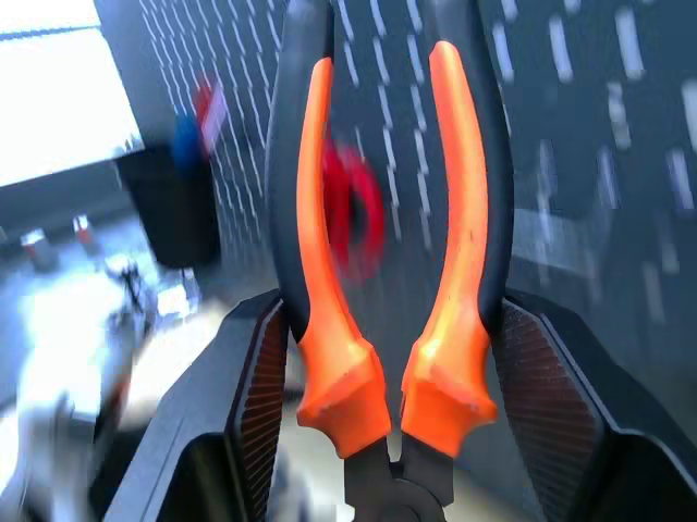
Is the surface at 610,448 nearer the camera than the surface at 386,412 is? Reply YES or NO.
YES

Is the surface at 452,256 nearer the camera than the surface at 167,421 is? Reply YES or NO.
NO

Please estimate how far the surface at 167,421 lies from the surface at 563,338. (Unit: cm) Just the number.
6.4

please estimate depth for the surface at 573,323
(Unit: cm) Just the number.
7.8

Find the depth of the surface at 521,342. (Unit: cm) Just the number.
8.3

the camera and the surface at 563,338 more than 10 centimeters apart? Reply YES or NO.
NO

Not the pixel distance, the real one: how far is the surface at 521,342 from the surface at 610,448 in cm? Just the number.
2.7

How far is it from the surface at 452,256 over to the surface at 386,412 in cm? Just the number.
3.6

